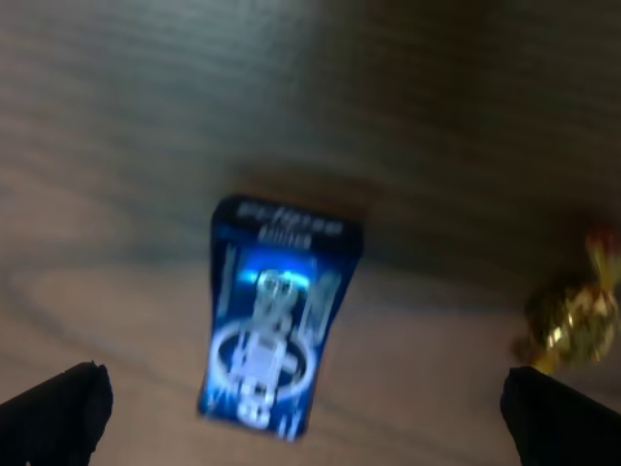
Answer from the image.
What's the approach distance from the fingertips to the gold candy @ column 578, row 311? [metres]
About 0.021 m.
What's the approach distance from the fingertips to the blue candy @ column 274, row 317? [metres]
About 0.017 m.
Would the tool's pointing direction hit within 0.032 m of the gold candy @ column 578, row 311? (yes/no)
No.
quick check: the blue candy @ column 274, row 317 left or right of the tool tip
Left.
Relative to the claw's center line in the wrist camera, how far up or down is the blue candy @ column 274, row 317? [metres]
Up by 0.001 m.
